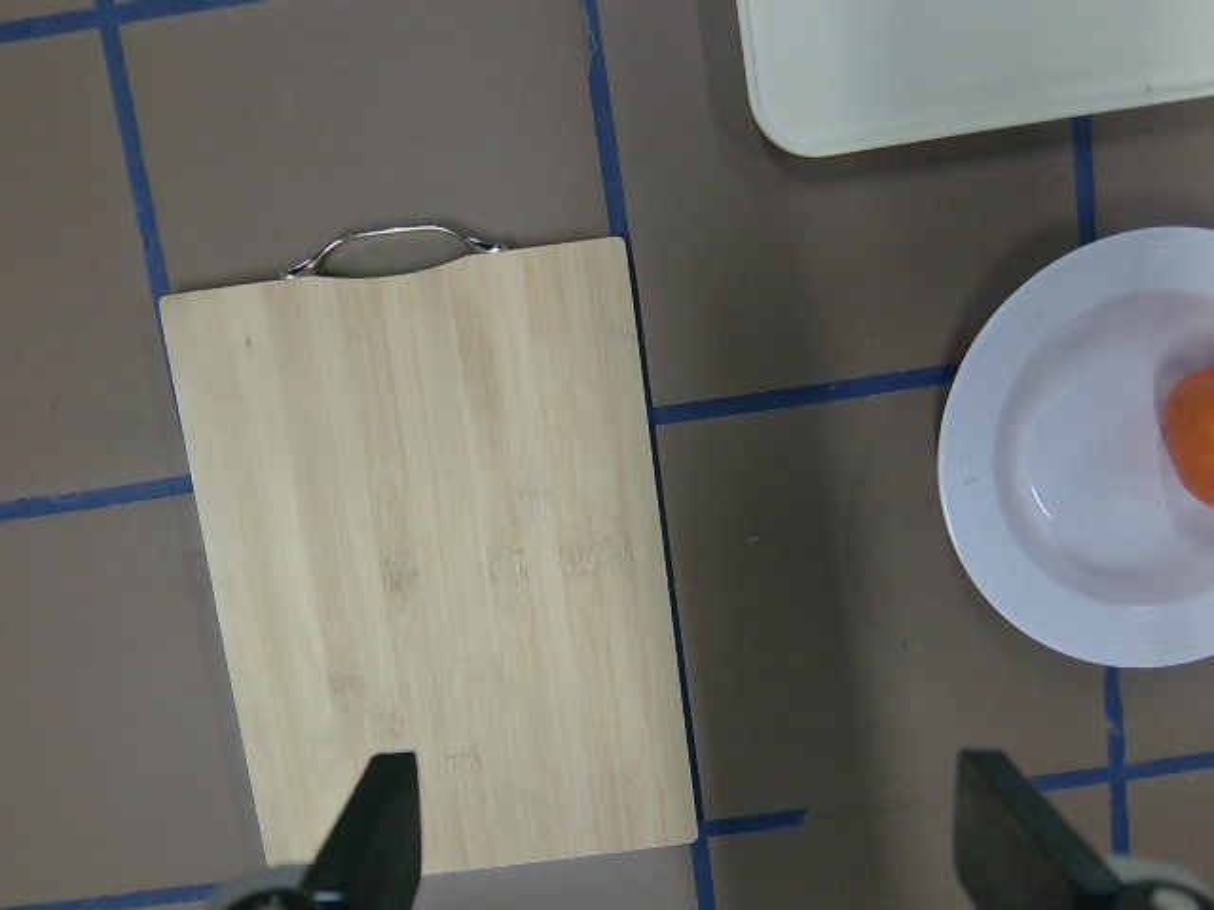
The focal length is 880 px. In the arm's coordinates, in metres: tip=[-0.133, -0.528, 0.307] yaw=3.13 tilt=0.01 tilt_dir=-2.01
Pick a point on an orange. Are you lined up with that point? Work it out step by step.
Orange: pixel (1182, 412)
Spot straight below the gripper: (636, 506)
Gap right in the picture ~ 0.267 m
Gap up in the picture ~ 0.046 m
Picture right, in the arm's axes = (cos(yaw), sin(yaw)) = (cos(3.13), sin(3.13)) = (-1.000, 0.012)
Picture up, in the arm's axes = (-sin(yaw), cos(yaw)) = (-0.012, -1.000)
Move = gap right * picture right + gap up * picture up = 0.267 * (-1.000, 0.012) + 0.046 * (-0.012, -1.000) = (-0.268, -0.043) m
New position = tip + move = (-0.133, -0.528) + (-0.268, -0.043) = (-0.401, -0.571) m
Length of the move = sqrt((-0.268)**2 + (-0.043)**2) = 0.271 m
Lined up (within 0.02 m)? 0.271 >= 0.02, so no
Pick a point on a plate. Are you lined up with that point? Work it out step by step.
Plate: pixel (1076, 529)
Spot straight below the gripper: (636, 506)
Gap right in the picture ~ 0.232 m
Gap up in the picture ~ -0.017 m
Picture right, in the arm's axes = (cos(yaw), sin(yaw)) = (cos(3.13), sin(3.13)) = (-1.000, 0.012)
Picture up, in the arm's axes = (-sin(yaw), cos(yaw)) = (-0.012, -1.000)
Move = gap right * picture right + gap up * picture up = 0.232 * (-1.000, 0.012) + (-0.017) * (-0.012, -1.000) = (-0.232, 0.020) m
New position = tip + move = (-0.133, -0.528) + (-0.232, 0.020) = (-0.365, -0.508) m
Length of the move = sqrt((-0.232)**2 + 0.020**2) = 0.233 m
Lined up (within 0.02 m)? 0.233 >= 0.02, so no
